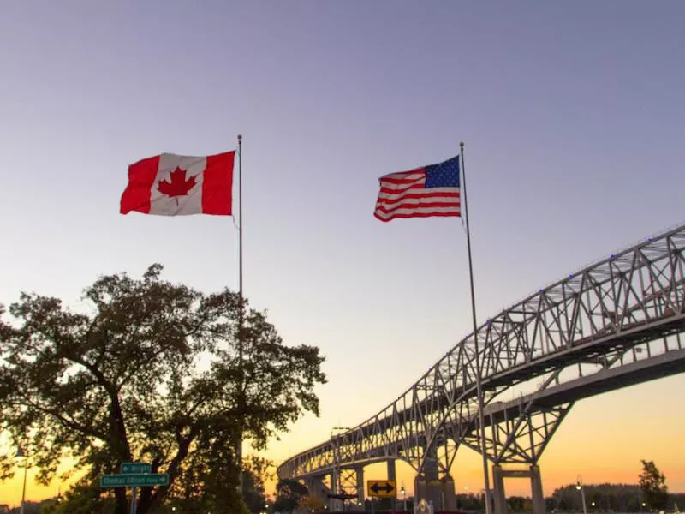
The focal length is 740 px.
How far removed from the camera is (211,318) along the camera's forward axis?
33.8 m

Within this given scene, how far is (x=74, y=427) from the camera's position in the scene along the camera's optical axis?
31.0 m

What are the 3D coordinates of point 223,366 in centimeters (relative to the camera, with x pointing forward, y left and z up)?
(3284, 524, -482)

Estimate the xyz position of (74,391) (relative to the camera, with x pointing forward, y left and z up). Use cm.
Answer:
(3080, 1111, -555)

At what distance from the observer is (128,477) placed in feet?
74.5

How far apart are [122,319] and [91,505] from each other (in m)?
7.51

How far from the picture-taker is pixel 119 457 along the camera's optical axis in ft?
97.7

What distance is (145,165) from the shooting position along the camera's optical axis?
110 ft

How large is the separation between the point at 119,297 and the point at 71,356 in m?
3.18

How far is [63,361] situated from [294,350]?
10.0 m

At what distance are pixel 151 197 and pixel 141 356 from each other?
704 cm

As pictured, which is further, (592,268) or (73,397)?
(592,268)

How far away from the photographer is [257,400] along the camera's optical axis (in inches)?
1291

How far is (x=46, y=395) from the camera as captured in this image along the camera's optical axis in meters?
30.6

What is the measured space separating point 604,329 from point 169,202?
154 feet

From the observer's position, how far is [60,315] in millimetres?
31422

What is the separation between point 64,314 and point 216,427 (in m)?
7.99

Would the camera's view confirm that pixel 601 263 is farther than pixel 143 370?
Yes

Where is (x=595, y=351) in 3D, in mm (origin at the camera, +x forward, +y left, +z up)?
(70375, -23941, -8953)

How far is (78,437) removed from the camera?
3134cm

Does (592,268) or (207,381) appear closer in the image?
(207,381)
